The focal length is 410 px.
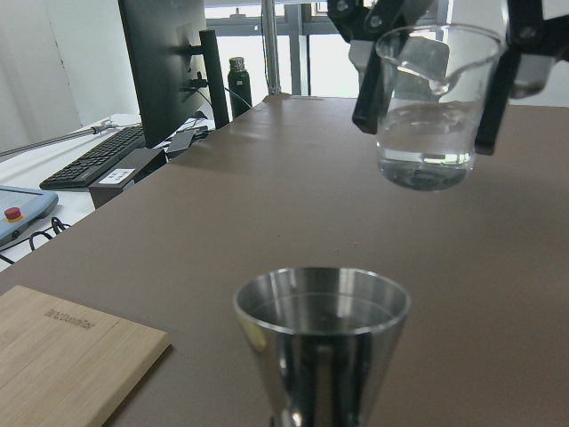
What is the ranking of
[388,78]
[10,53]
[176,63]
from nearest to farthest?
[388,78], [176,63], [10,53]

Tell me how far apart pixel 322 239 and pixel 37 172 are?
0.929 m

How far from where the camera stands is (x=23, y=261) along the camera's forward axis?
0.603 m

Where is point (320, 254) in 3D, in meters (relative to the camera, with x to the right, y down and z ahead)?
(0.049, 0.054, 0.573)

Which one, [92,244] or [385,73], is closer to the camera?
[385,73]

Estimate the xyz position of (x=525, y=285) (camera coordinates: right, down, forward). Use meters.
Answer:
(0.289, 0.083, 0.495)

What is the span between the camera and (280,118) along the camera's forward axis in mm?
1130

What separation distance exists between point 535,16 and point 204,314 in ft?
1.371

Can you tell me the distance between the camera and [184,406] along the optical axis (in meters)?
0.381

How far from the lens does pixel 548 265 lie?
526 millimetres

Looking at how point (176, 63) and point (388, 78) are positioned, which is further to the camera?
point (176, 63)

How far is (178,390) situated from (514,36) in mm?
387

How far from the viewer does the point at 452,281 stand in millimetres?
509

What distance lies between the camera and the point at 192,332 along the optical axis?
0.461 metres

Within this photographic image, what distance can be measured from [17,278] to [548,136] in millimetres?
1037

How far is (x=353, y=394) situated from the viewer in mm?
235

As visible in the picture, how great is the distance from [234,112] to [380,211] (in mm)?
756

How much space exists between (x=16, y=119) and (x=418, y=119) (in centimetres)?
262.9

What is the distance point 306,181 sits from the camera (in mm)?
778

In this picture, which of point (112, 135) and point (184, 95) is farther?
point (112, 135)

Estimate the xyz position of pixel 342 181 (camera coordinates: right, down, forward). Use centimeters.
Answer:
(10.8, -6.5, 77.2)

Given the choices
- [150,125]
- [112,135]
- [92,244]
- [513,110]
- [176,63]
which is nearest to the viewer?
[92,244]

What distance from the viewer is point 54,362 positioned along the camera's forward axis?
41.3 centimetres
